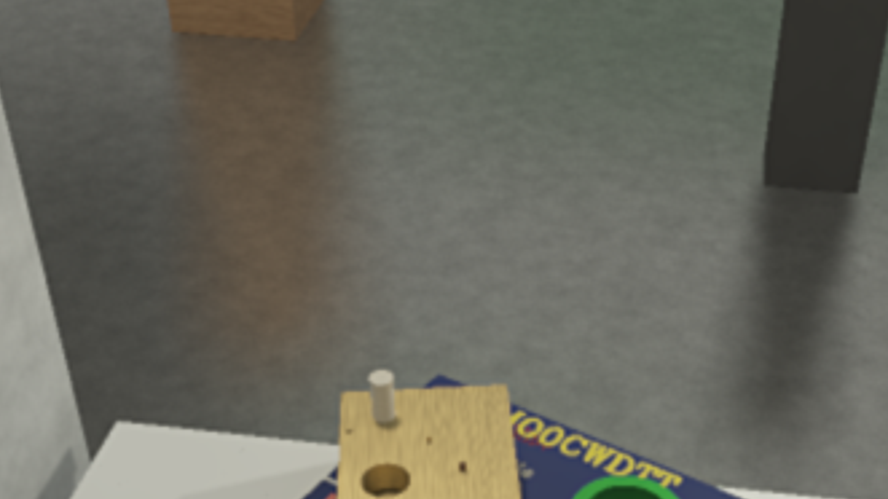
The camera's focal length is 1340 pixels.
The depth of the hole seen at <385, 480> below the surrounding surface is 28 mm.
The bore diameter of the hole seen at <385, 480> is 42 mm.
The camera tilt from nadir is 57 deg.
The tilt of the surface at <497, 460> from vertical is 90 deg.
